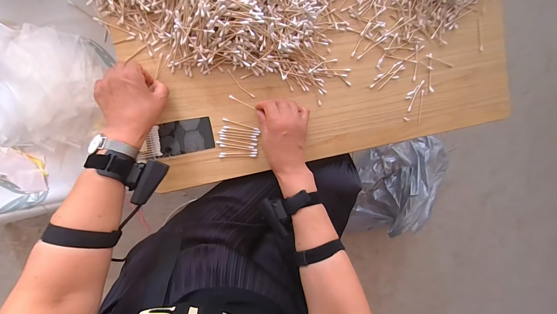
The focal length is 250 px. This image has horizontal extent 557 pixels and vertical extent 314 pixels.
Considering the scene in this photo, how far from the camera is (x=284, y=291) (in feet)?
1.562

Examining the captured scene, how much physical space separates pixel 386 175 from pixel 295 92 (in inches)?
26.67

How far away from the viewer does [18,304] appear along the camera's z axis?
0.268 metres

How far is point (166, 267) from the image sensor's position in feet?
1.389

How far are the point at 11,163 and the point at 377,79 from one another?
2.447ft

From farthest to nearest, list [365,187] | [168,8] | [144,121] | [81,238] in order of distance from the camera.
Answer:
1. [365,187]
2. [168,8]
3. [144,121]
4. [81,238]

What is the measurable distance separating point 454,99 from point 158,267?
0.677m

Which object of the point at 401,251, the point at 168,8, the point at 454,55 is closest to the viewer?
the point at 168,8

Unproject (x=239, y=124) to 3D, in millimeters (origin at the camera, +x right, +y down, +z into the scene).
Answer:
(-76, -63, 493)

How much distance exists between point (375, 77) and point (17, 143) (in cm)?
71.9

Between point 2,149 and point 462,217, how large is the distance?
5.881 feet

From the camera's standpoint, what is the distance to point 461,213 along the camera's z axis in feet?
4.504

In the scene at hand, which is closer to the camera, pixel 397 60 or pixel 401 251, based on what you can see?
pixel 397 60

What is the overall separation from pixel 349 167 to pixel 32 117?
1.992 ft

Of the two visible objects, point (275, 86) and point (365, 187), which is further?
point (365, 187)

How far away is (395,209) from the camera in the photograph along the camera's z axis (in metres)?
0.908

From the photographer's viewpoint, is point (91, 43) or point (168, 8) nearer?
point (168, 8)

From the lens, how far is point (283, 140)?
41.1 cm

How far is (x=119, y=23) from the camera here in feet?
1.436

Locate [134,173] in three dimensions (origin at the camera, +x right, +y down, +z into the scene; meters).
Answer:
(-0.213, 0.024, 0.377)

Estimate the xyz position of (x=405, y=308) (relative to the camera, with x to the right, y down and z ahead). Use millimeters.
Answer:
(669, 800, 1345)

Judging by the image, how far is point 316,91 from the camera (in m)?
0.503

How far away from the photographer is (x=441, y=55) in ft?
1.783
